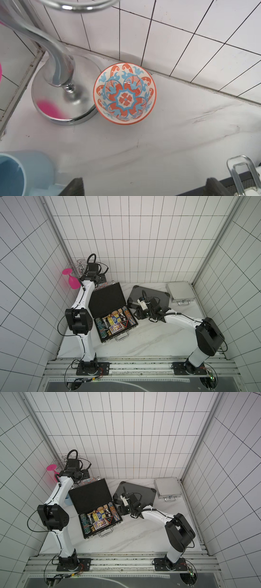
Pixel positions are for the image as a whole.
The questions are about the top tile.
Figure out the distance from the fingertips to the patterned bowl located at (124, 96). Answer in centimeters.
Distance from the fingertips to the patterned bowl located at (124, 96): 26 centimeters.
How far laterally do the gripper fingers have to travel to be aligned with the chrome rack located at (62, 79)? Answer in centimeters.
Lining my fingers up with the chrome rack located at (62, 79) takes a sideways move of 13 centimeters to the left.
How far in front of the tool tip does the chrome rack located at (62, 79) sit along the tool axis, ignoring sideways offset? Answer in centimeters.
The fingertips would draw level with the chrome rack located at (62, 79) after a forward move of 19 centimeters.
